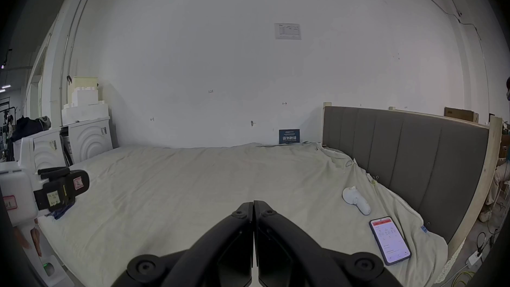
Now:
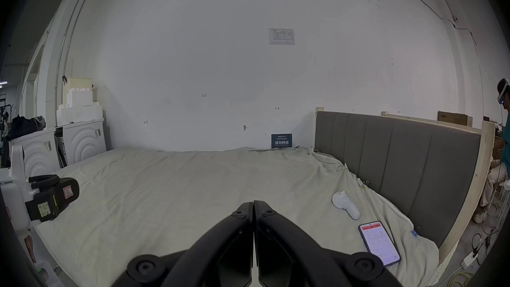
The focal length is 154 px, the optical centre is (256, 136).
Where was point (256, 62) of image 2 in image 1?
[262, 57]
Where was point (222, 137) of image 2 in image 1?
[229, 133]
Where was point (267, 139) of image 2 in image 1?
[274, 135]
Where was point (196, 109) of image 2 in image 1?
[203, 105]
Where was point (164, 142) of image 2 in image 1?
[171, 139]
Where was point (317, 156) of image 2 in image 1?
[326, 151]
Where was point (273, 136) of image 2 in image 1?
[281, 131]
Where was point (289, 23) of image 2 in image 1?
[294, 18]
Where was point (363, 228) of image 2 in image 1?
[374, 223]
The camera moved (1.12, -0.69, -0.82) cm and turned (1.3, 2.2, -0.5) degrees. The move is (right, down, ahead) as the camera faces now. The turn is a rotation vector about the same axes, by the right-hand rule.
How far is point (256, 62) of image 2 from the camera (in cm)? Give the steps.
Match in image 1: (262, 57)
Lens distortion: too large to triangulate
Estimated depth ~ 118.0 cm
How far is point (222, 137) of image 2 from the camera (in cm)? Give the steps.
Match in image 1: (229, 133)
Lens distortion: small
Without the rotation = (229, 133) rotated by (-1.3, -2.2, 0.5) degrees = (223, 136)
Disparity in x = 223 - 222 = 1 px, too small to triangulate
Estimated depth ~ 127.9 cm
